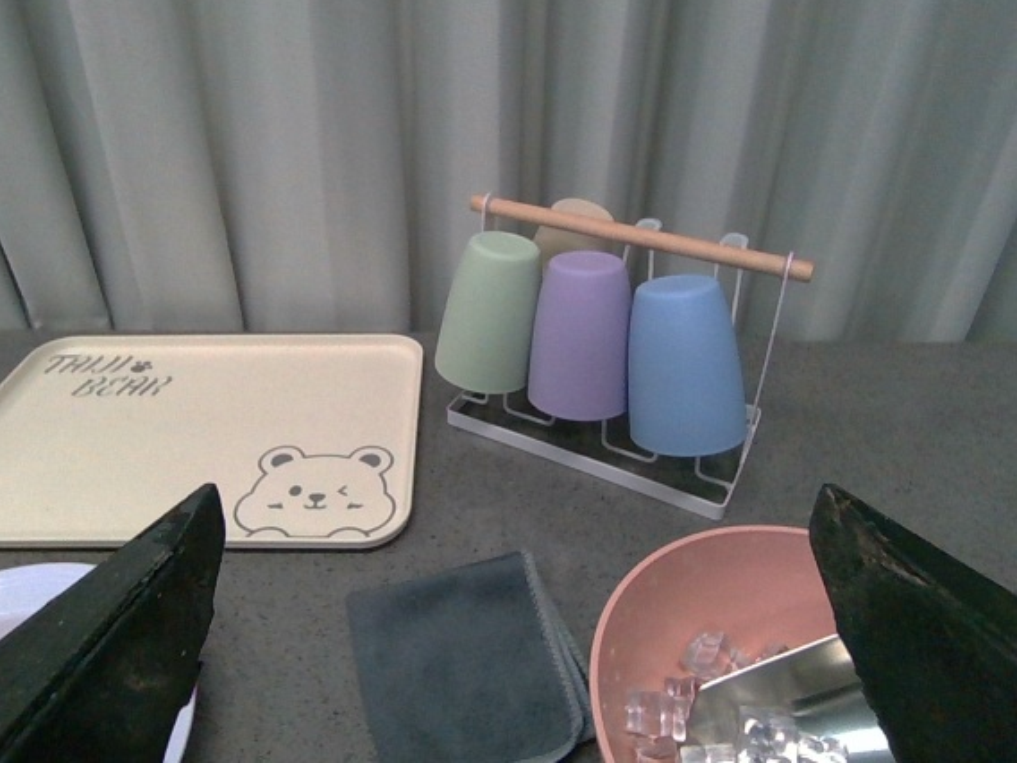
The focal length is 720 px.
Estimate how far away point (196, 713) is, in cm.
38.4
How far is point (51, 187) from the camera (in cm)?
66.5
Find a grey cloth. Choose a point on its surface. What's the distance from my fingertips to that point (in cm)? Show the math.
Where the fingertips would meet: pixel (501, 501), depth: about 10.0 cm
Grey cloth: pixel (470, 663), depth: about 39.8 cm
Forward = object depth - fingertip depth = 39.8 - 10.0 = 29.8 cm
Right of the fingertips: about 0.6 cm
Down from the fingertips: about 15.8 cm
Straight-line distance = sqrt(forward^2 + right^2 + down^2) = sqrt(29.8^2 + 0.6^2 + 15.8^2) = 33.7 cm
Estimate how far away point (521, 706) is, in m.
0.373
